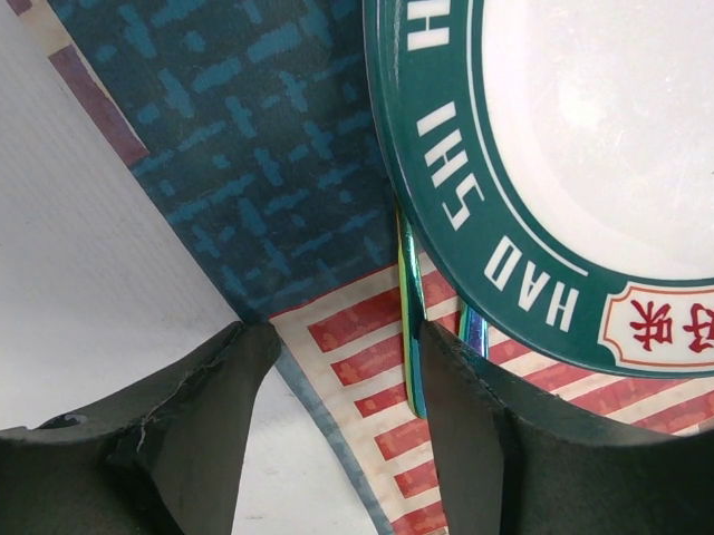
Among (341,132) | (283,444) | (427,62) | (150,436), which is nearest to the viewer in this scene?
(150,436)

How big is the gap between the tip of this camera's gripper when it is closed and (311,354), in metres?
0.014

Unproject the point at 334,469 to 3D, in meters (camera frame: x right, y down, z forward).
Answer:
(-0.009, 0.079, 0.188)

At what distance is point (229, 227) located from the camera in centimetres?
13.0

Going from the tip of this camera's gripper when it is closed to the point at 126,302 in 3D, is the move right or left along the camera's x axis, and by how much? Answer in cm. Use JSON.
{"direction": "left", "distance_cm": 6.2}

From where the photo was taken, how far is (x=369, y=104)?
4.73 inches

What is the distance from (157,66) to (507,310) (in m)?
0.103

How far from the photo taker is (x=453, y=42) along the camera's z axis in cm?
10.4

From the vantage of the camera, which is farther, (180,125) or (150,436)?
(180,125)

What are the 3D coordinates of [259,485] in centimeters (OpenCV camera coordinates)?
(-3.9, 8.6, 18.9)

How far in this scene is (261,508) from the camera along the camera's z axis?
7.74 inches

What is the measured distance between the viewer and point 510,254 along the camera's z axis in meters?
0.126

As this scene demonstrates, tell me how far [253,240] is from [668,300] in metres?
0.122

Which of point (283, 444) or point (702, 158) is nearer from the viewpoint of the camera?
point (702, 158)

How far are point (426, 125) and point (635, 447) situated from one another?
0.261ft

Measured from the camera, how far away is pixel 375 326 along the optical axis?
15.3 cm

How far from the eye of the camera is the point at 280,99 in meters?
0.117

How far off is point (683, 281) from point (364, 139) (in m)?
0.103

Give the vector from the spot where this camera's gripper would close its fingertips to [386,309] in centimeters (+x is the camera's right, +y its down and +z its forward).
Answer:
(1.5, -0.7, 0.2)

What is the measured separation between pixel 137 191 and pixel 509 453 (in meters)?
0.107

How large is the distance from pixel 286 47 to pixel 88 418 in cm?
8.7

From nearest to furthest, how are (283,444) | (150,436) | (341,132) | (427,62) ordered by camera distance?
(150,436), (427,62), (341,132), (283,444)

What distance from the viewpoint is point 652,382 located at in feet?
0.575

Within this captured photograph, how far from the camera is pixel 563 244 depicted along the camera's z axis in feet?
0.437

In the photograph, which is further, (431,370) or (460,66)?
(431,370)

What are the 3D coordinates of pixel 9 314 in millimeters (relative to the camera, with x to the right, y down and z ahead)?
(-103, 14, 139)

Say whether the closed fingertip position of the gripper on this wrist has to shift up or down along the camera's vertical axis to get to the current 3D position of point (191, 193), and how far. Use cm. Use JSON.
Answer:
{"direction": "up", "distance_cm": 3.9}
